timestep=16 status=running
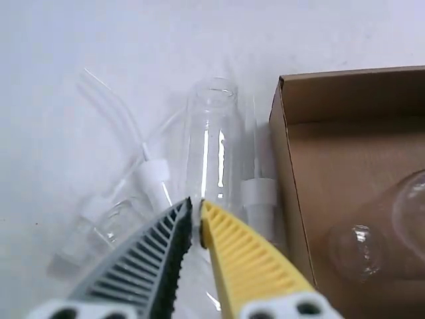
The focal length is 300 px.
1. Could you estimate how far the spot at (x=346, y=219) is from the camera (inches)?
8.0
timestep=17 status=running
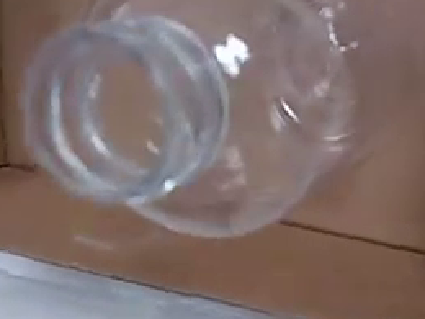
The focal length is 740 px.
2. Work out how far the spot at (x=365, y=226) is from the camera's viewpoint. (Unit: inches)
7.6
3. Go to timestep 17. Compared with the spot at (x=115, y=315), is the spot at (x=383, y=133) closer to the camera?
Yep.
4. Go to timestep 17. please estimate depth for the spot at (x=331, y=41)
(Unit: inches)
7.5
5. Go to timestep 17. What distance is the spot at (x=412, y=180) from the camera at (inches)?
7.4
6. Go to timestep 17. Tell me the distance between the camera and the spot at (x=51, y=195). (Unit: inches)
8.3
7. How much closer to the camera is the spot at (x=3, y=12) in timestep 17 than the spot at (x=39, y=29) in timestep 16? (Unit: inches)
2.7
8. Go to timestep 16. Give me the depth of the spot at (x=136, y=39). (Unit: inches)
11.3
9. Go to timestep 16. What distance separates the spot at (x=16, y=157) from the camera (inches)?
9.1
